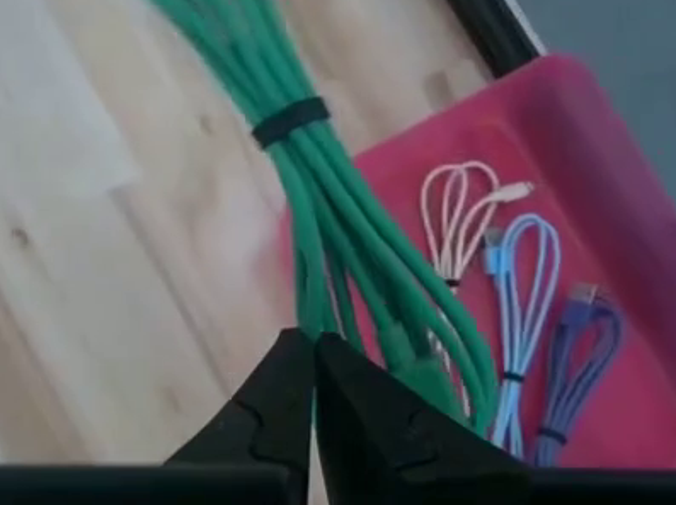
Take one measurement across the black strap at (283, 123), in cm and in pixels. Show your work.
Real size ≈ 1.6 cm
Endpoints: (254, 138), (324, 104)
Size in pixels = sqrt((324 - 254)^2 + (138 - 104)^2) = 78 px
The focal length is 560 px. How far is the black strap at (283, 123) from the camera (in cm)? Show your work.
Distance = focal length * real size / size in pixels = 560 * 1.6 / 78 = 11.5 cm
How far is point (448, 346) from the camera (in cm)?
11.0
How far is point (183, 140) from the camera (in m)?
0.321
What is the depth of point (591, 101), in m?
0.325
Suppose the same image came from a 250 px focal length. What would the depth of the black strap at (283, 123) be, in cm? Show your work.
Distance = focal length * real size / size in pixels = 250 * 1.6 / 78 = 5.1 cm
